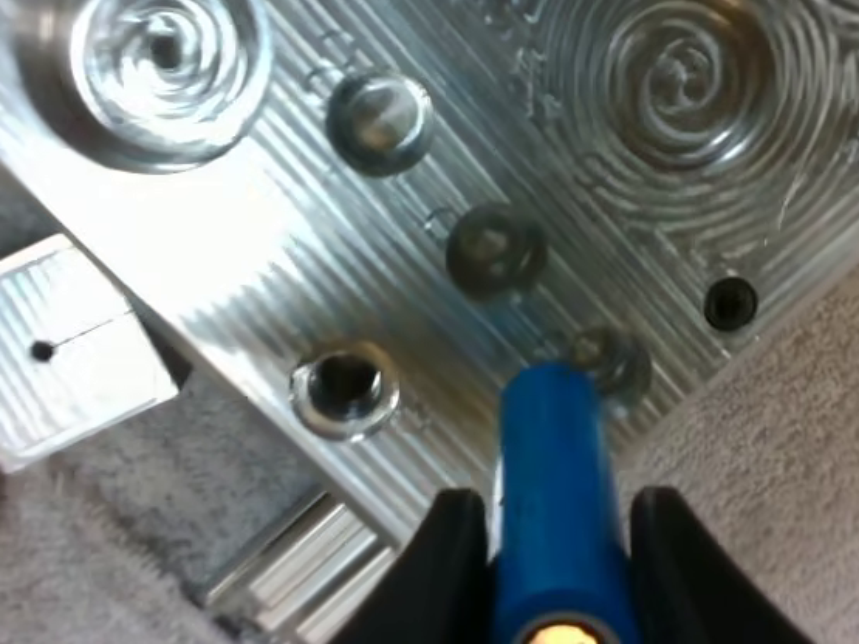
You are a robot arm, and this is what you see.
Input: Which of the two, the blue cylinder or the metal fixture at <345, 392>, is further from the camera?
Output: The metal fixture
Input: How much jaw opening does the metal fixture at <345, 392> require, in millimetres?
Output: 19mm
